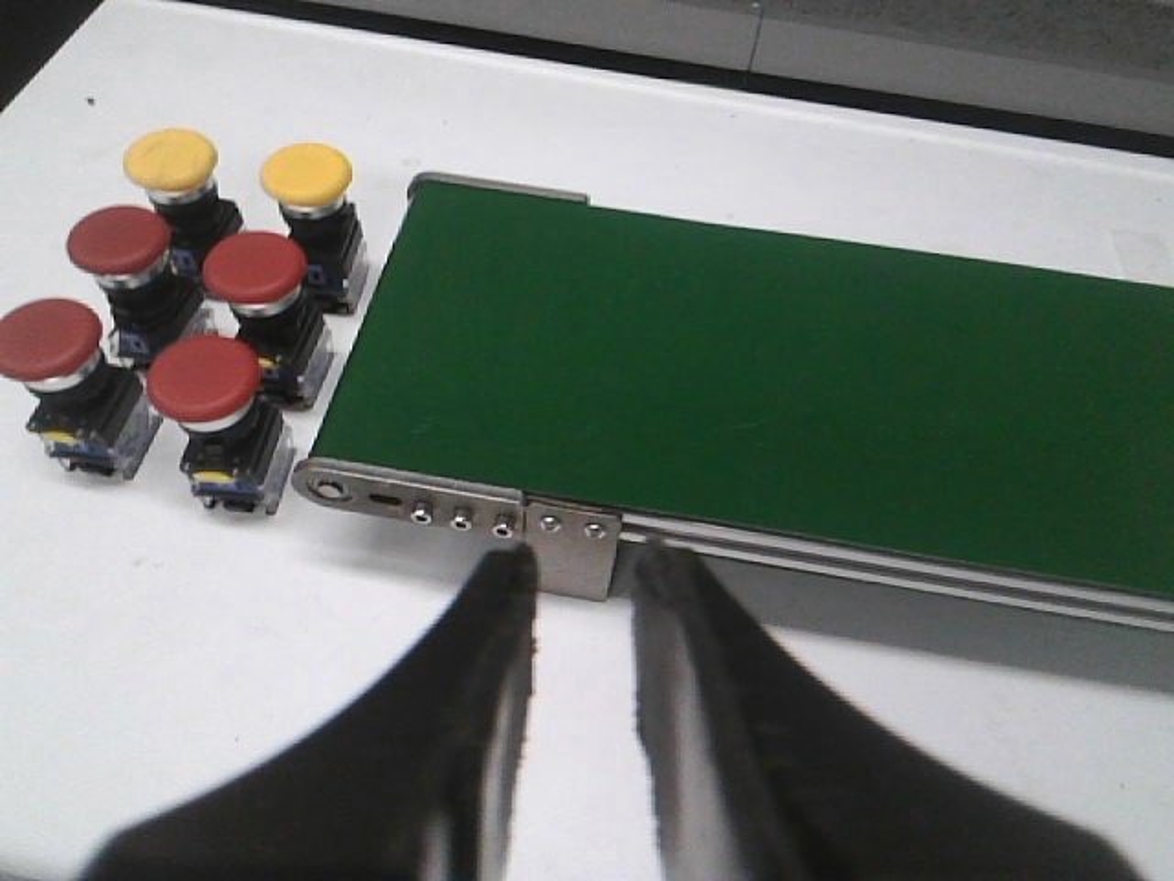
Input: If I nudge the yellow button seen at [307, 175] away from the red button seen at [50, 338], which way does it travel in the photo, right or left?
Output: right
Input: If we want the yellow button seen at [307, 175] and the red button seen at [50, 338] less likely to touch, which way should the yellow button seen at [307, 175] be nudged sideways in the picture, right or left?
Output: right
